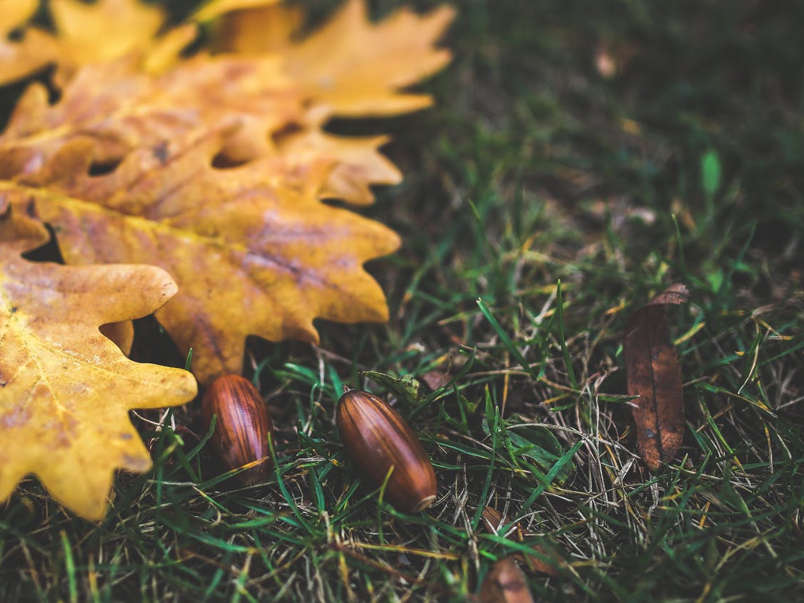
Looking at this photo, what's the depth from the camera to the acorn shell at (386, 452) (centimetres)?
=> roughly 20.2 centimeters
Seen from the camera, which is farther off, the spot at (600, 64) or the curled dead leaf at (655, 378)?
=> the spot at (600, 64)
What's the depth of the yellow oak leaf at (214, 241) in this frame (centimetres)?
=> roughly 22.1 centimeters
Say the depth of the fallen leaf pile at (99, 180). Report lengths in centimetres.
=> roughly 22.5 centimeters
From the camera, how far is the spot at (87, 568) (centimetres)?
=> roughly 19.5 centimeters
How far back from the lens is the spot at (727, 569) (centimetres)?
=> roughly 19.5 centimeters
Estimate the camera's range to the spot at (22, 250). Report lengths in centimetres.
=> roughly 21.7 centimeters
